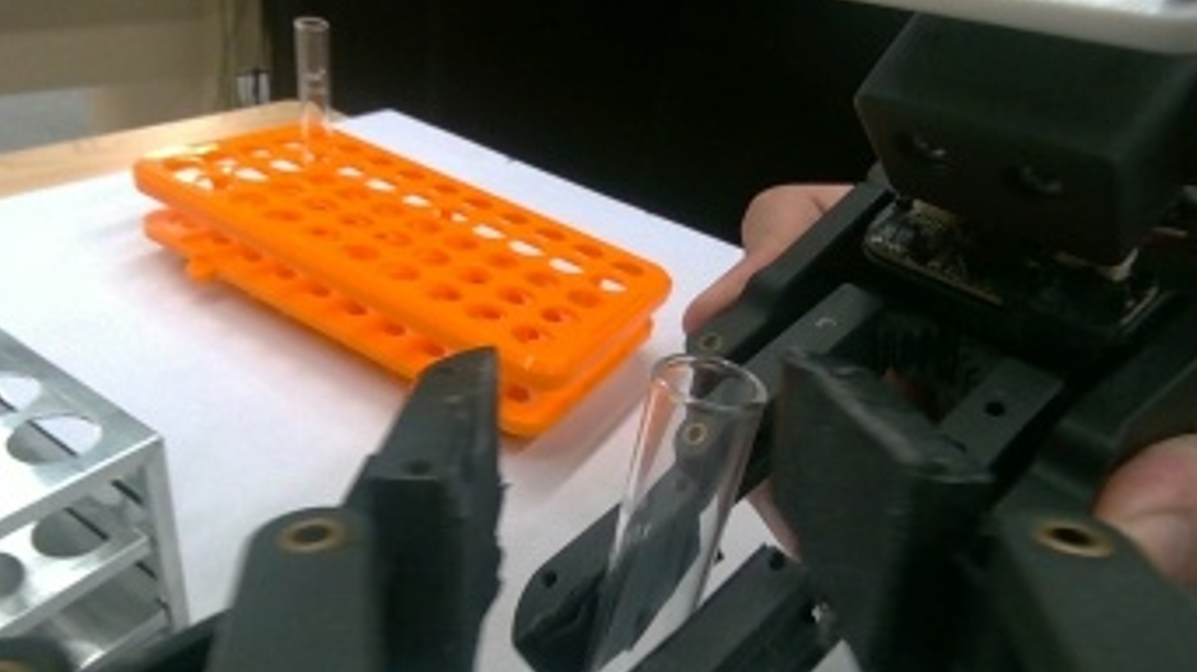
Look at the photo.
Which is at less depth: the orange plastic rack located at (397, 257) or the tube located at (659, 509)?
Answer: tube
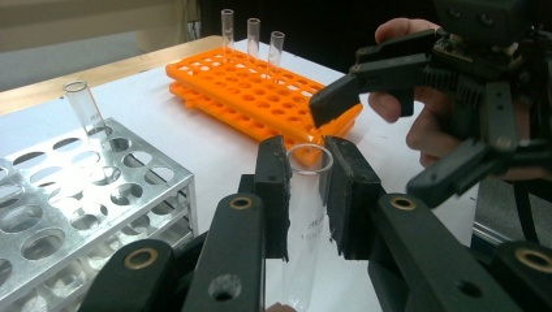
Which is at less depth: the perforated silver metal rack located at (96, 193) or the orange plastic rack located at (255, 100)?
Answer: perforated silver metal rack
